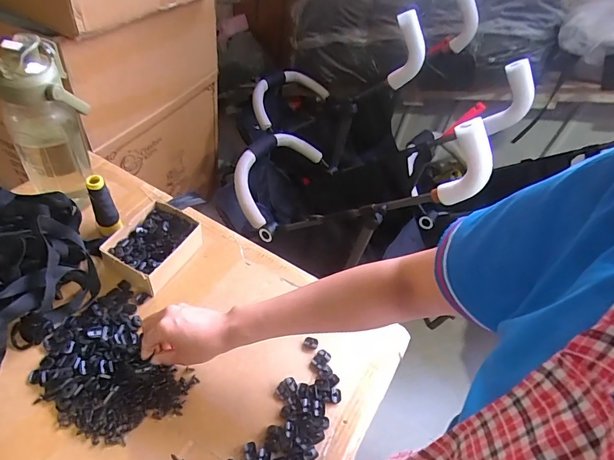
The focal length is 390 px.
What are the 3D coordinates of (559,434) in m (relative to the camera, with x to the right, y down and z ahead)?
(0.112, 0.092, 0.183)

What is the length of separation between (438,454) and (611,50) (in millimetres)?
1553

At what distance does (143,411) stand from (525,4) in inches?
66.56

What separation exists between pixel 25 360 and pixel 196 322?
24.1 centimetres

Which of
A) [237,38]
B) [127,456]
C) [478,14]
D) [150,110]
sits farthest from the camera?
[237,38]

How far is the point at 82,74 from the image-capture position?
919mm

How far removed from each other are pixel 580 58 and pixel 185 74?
4.254 ft

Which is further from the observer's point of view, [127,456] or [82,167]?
[82,167]

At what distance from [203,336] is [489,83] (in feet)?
5.030

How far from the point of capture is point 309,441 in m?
0.455

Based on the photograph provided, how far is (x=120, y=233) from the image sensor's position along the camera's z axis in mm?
581

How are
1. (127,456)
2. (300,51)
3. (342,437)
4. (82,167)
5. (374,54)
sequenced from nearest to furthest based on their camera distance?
1. (127,456)
2. (342,437)
3. (82,167)
4. (374,54)
5. (300,51)

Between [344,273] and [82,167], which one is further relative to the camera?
[82,167]

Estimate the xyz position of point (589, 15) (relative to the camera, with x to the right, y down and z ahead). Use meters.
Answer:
(0.893, -0.681, 1.418)

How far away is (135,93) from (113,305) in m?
0.818

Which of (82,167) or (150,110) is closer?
(82,167)

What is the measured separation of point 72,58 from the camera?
87.5cm

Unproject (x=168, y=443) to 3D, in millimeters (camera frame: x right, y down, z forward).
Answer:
(-164, 251, 433)

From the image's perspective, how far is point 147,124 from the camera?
4.133ft

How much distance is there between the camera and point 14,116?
504 mm

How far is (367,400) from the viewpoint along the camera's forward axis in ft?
1.683

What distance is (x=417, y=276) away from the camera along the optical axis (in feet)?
1.416

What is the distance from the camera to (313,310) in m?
0.444
